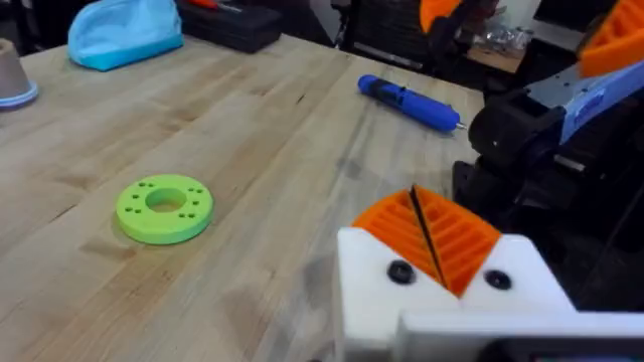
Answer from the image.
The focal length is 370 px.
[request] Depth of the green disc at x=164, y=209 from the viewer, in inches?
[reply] 14.8 inches
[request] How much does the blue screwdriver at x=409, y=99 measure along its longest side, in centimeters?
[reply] 20.9 centimeters
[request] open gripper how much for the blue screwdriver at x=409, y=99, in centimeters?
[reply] 4.4 centimeters
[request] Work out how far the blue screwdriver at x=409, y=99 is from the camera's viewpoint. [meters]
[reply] 0.657 meters
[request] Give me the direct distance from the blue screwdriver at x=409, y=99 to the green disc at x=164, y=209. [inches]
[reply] 18.2 inches
